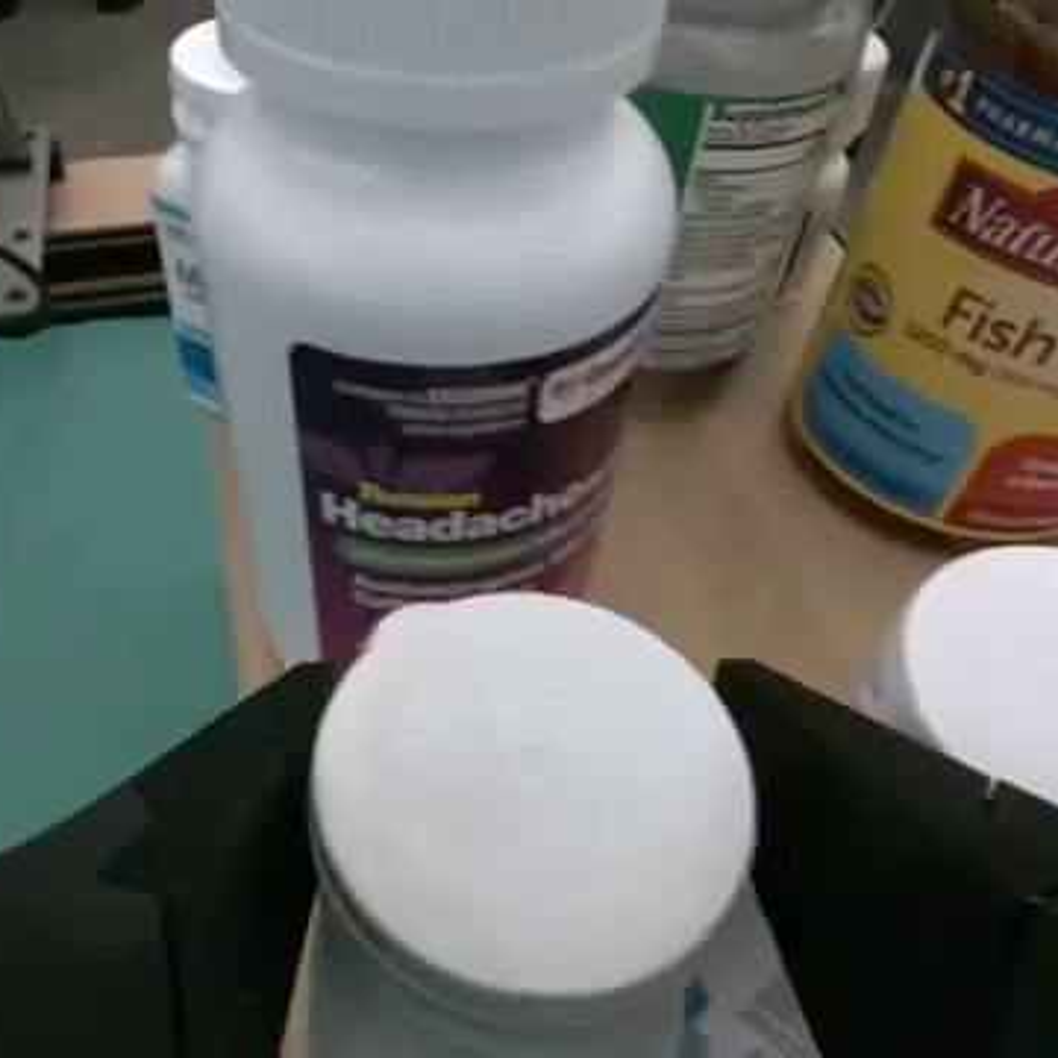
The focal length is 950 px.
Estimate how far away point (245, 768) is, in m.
0.077
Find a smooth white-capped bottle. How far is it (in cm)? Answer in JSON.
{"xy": [530, 771], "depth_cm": 8.4}
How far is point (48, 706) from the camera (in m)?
0.338
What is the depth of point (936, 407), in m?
0.184
